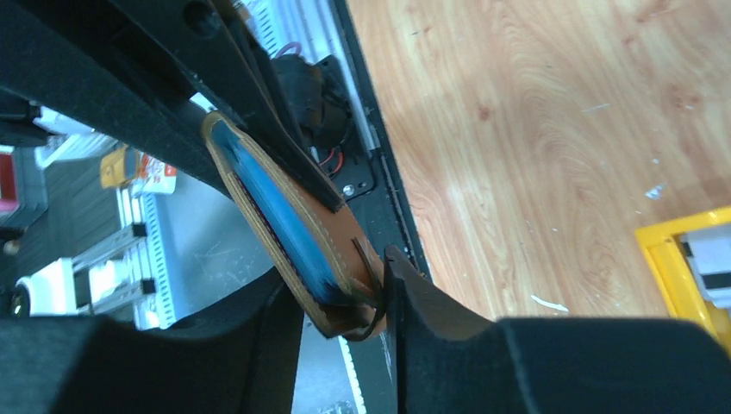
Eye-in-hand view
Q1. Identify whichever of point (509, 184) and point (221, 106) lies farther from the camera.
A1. point (509, 184)

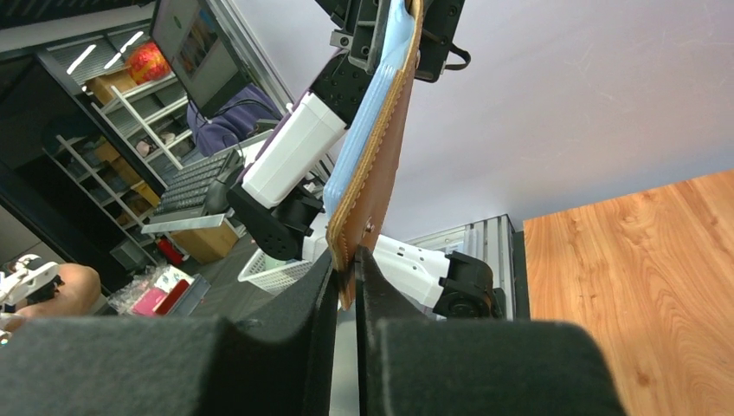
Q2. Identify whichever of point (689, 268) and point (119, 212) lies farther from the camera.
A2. point (119, 212)

